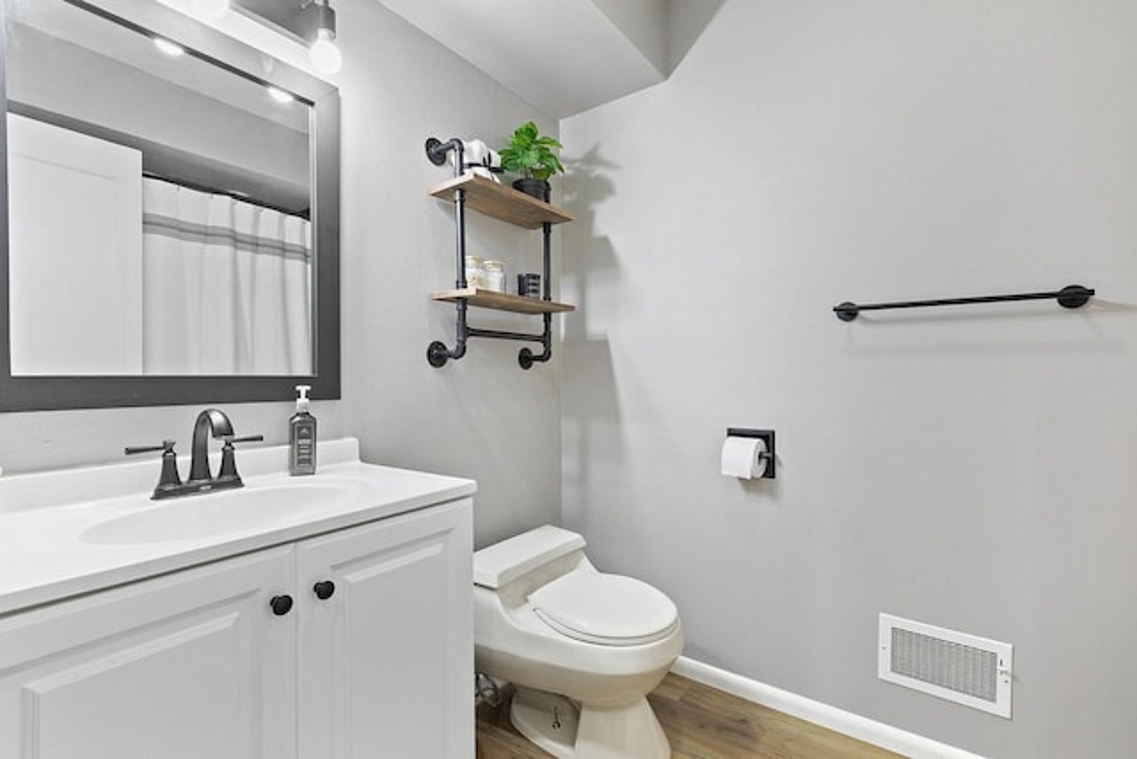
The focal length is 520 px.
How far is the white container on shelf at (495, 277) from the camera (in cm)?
169.7
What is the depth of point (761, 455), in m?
1.691
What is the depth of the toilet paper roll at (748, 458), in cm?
166.0
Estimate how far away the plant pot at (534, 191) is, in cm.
179.1
